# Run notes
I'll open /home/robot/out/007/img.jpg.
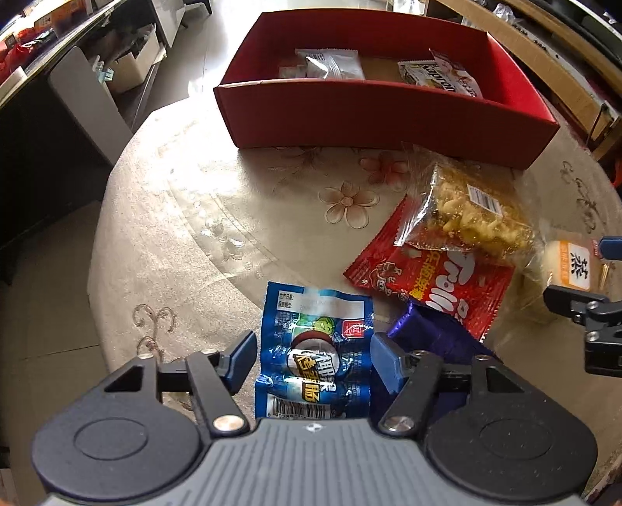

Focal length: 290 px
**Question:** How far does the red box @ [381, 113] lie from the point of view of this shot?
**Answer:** The depth of the red box @ [381, 113] is 0.183m.

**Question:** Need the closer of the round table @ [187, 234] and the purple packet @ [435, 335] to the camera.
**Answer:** Comparing the round table @ [187, 234] and the purple packet @ [435, 335], the smaller distance from the camera belongs to the purple packet.

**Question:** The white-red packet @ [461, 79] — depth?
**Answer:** The scene depth at the white-red packet @ [461, 79] is 0.216m.

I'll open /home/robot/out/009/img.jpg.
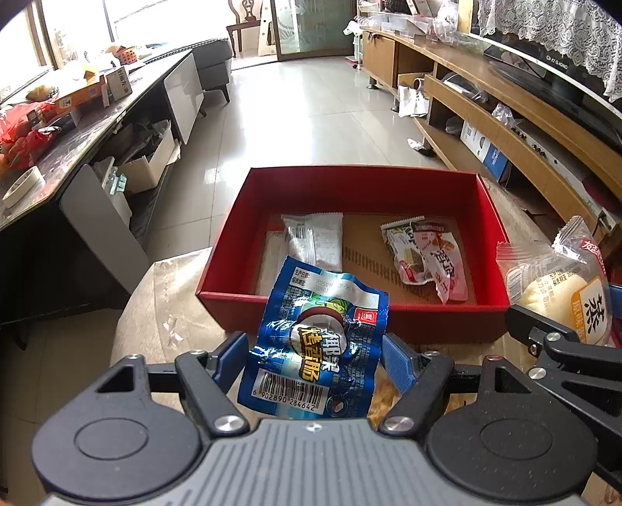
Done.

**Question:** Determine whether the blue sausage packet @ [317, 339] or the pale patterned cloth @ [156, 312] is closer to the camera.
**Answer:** Measured from the camera, the closer of the blue sausage packet @ [317, 339] and the pale patterned cloth @ [156, 312] is the blue sausage packet.

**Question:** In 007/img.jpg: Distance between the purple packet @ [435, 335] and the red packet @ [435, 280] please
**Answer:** Between the purple packet @ [435, 335] and the red packet @ [435, 280], the distance is 0.036m.

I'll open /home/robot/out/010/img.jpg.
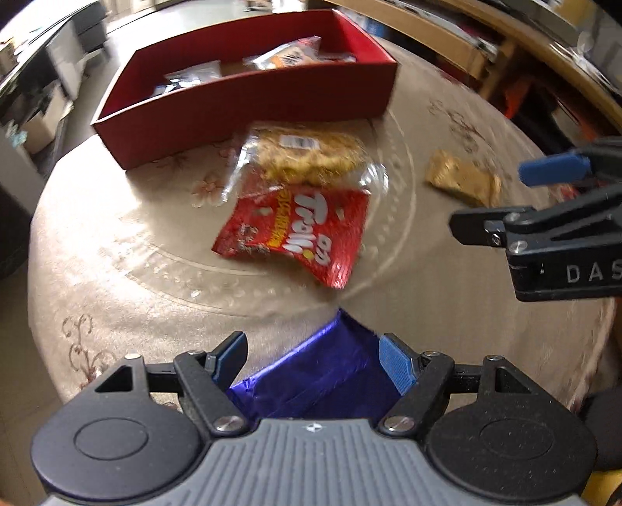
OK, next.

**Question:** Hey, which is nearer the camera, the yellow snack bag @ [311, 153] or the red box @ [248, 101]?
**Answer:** Of the yellow snack bag @ [311, 153] and the red box @ [248, 101], the lower depth value goes to the yellow snack bag.

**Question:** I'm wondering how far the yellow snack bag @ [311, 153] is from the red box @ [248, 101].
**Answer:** The actual distance between the red box @ [248, 101] and the yellow snack bag @ [311, 153] is close to 0.088m.

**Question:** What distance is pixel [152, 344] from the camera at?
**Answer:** The distance between the lens and pixel [152, 344] is 0.174m.

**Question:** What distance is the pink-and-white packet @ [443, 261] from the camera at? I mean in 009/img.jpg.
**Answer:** The depth of the pink-and-white packet @ [443, 261] is 0.261m.

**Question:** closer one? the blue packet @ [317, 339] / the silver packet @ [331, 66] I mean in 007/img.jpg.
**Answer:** Weighing the blue packet @ [317, 339] against the silver packet @ [331, 66] for camera distance, the nearer is the blue packet.

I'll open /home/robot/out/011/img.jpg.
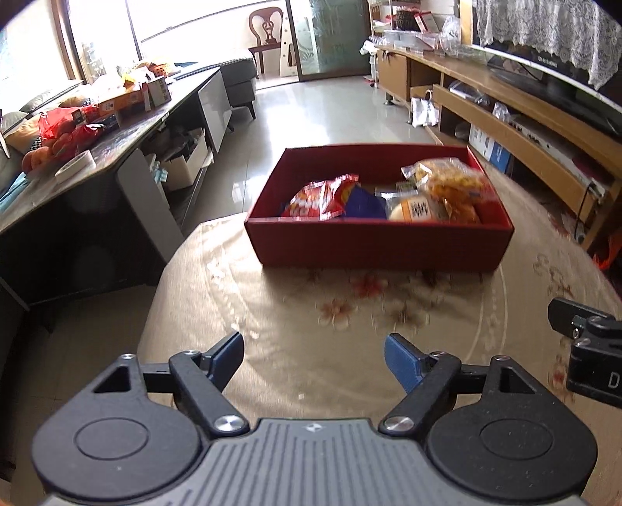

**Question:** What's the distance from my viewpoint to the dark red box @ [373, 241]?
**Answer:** The estimated depth of the dark red box @ [373, 241] from the camera is 0.278m.

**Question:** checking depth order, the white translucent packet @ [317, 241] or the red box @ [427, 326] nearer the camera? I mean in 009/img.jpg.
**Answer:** From the camera's viewpoint, the closer of the white translucent packet @ [317, 241] and the red box @ [427, 326] is the red box.

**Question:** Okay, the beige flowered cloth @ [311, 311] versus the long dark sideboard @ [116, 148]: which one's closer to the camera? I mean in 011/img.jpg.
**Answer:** Of the long dark sideboard @ [116, 148] and the beige flowered cloth @ [311, 311], the one nearer the lens is the beige flowered cloth.

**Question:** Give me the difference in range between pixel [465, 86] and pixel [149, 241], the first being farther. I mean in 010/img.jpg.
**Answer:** The distance from the camera to pixel [465, 86] minus the distance to pixel [149, 241] comes out to 0.103m.

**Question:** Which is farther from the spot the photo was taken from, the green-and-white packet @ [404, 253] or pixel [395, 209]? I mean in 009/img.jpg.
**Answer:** When the green-and-white packet @ [404, 253] and pixel [395, 209] are compared by camera distance, the farther is pixel [395, 209].

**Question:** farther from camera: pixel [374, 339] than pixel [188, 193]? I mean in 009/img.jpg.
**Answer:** no

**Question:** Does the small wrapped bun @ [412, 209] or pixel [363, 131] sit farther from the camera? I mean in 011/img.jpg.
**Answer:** As for the small wrapped bun @ [412, 209] and pixel [363, 131], the farther away is pixel [363, 131].

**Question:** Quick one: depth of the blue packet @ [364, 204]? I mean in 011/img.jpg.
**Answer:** The distance from the camera to the blue packet @ [364, 204] is 0.333m.

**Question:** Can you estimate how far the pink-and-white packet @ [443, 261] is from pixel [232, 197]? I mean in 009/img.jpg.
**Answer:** The distance from pixel [232, 197] to the pink-and-white packet @ [443, 261] is 0.706m.

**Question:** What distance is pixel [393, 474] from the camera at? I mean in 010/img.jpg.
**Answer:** The camera is separated from pixel [393, 474] by 0.044m.

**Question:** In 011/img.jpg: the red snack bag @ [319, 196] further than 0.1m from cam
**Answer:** yes

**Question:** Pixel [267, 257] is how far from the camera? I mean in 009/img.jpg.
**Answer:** Pixel [267, 257] is at a depth of 0.310m.

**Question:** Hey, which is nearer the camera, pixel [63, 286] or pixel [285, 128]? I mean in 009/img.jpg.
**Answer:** Depth-wise, of pixel [63, 286] and pixel [285, 128], the nearer is pixel [63, 286].

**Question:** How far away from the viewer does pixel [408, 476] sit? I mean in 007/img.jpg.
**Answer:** The depth of pixel [408, 476] is 0.043m.

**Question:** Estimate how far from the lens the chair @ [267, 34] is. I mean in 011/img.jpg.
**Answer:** Relative to the camera, the chair @ [267, 34] sits at a depth of 2.539m.

